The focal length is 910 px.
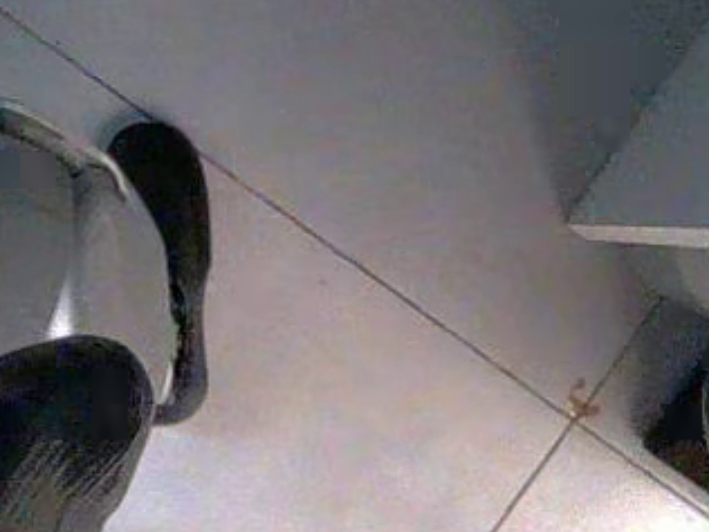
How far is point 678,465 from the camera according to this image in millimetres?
630

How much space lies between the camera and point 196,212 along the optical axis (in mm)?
594

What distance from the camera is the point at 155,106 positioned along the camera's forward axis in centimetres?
60.1

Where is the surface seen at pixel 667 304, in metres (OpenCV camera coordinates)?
(0.223, 0.027, 0.649)

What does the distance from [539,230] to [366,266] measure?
0.406ft

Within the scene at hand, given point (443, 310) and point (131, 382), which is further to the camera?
point (443, 310)

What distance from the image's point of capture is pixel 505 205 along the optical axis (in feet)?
2.076

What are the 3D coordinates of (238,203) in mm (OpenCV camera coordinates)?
(-79, -42, 613)

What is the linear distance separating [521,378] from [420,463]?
94 millimetres

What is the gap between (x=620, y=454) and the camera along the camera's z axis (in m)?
0.657

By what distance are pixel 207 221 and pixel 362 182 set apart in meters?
0.108

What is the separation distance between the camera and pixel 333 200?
24.41 inches

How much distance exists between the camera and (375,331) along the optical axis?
0.631 meters

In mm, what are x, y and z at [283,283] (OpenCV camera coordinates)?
(-49, 13, 622)

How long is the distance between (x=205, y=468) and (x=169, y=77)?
0.267 m

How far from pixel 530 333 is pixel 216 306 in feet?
0.724

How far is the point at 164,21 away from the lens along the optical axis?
0.598m

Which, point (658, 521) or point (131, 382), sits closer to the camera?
point (131, 382)

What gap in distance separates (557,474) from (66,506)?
61.2 centimetres

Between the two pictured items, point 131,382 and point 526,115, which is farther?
point 526,115

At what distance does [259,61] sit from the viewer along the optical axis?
23.88 inches
